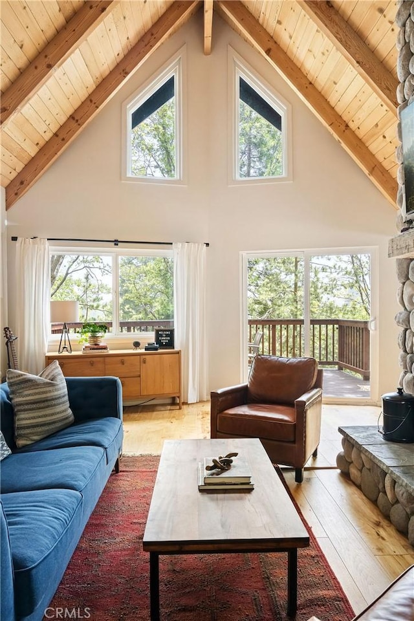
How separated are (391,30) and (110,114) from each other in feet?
10.6

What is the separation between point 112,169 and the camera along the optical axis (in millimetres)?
4973

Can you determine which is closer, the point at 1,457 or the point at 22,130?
the point at 1,457

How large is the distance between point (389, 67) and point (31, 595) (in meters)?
4.40

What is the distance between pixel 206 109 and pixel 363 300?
10.6 ft

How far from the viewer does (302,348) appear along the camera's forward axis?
204 inches

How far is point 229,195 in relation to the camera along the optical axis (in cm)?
521

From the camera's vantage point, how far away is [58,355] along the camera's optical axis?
4426 millimetres

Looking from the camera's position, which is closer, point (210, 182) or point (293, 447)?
point (293, 447)

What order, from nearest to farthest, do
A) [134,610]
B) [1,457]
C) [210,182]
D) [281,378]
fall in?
[134,610], [1,457], [281,378], [210,182]

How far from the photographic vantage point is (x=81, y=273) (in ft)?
16.4

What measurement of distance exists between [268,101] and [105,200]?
2515mm

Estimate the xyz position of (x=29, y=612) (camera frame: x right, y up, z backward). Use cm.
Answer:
(-57, -97, -127)

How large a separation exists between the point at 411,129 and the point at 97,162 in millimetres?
3598

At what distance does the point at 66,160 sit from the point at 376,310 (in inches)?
167

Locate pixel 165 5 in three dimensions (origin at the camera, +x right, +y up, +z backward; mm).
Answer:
(-451, 3349, -4355)

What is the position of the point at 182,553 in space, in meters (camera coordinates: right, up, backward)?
(-0.09, -0.89, -1.45)

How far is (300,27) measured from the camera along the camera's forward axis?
157 inches

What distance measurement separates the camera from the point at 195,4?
4520 mm

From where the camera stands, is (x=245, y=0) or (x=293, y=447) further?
(x=245, y=0)

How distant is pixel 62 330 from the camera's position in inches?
194

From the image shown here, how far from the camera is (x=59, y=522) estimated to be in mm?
1541

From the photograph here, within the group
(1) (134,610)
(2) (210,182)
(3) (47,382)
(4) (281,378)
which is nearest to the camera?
(1) (134,610)
